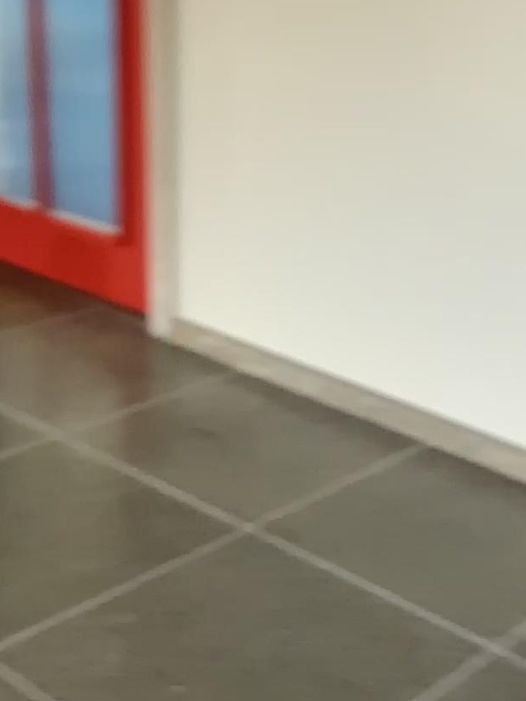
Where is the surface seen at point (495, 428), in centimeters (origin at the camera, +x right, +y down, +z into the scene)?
(57, 19, 335)

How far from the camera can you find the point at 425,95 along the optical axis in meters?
3.28

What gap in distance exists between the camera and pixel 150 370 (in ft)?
12.7

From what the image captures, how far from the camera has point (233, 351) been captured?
3.96m

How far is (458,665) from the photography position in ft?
8.37

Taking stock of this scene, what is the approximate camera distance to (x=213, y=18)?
3734 millimetres

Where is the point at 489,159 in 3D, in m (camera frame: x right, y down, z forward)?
(0.53, -0.45, 3.19)

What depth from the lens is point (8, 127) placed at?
15.1 ft

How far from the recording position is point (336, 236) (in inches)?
142

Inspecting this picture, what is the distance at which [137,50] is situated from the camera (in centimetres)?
390

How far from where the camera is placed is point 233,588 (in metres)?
2.80
